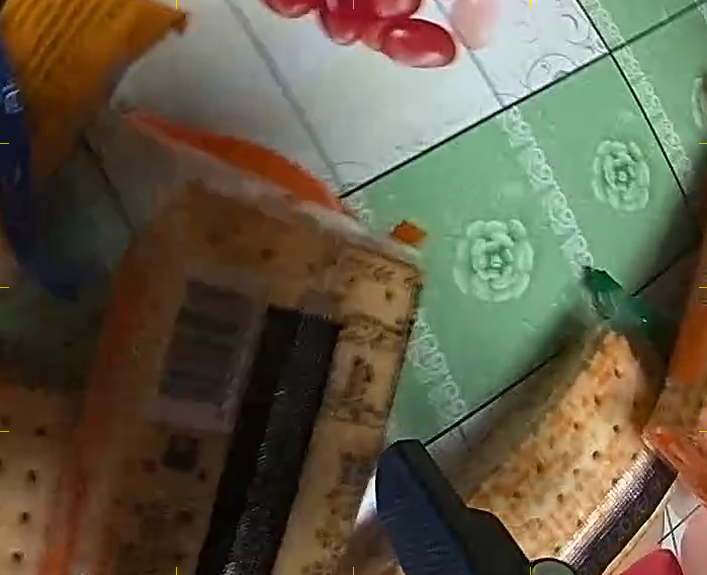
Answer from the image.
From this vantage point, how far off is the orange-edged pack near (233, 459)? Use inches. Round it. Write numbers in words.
four inches
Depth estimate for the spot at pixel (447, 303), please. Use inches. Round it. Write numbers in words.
six inches
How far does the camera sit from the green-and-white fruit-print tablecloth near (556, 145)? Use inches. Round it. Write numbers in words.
six inches
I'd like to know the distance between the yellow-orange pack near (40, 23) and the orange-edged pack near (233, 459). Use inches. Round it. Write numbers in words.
four inches
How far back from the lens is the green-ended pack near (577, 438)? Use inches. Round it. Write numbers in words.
five inches
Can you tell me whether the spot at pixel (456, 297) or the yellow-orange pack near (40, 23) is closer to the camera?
the yellow-orange pack near (40, 23)
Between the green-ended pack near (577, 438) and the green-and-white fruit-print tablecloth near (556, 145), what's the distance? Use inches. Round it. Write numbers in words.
three inches
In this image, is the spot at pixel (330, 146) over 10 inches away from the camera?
no
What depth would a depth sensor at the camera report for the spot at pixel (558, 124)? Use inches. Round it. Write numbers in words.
six inches
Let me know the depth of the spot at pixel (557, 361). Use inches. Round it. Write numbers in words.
six inches
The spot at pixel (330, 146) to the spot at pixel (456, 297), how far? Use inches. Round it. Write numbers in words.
two inches
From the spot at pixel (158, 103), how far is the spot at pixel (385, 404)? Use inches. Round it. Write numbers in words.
three inches
